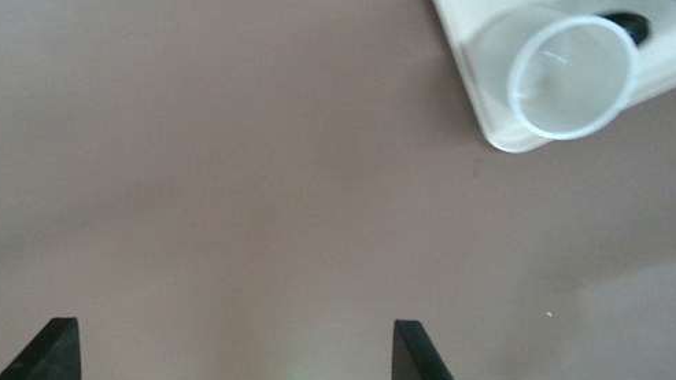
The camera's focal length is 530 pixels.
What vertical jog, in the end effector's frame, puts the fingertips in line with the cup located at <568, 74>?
Up by 10.1cm.

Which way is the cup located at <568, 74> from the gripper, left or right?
Right.

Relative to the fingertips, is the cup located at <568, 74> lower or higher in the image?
Higher.

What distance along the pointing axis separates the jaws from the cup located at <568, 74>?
31.7cm.

